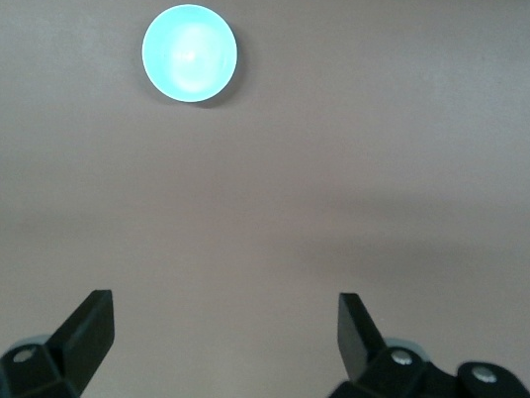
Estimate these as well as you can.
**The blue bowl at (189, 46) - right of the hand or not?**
no

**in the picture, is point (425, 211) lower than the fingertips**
No.

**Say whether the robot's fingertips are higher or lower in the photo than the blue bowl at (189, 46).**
The robot's fingertips are lower in the photo.

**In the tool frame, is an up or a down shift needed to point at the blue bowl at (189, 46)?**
For pointing at the blue bowl at (189, 46), the required vertical shift in the gripper frame is up.

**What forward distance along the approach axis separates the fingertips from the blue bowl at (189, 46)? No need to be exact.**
The approach depth from the fingertips to the blue bowl at (189, 46) is about 0.38 meters.

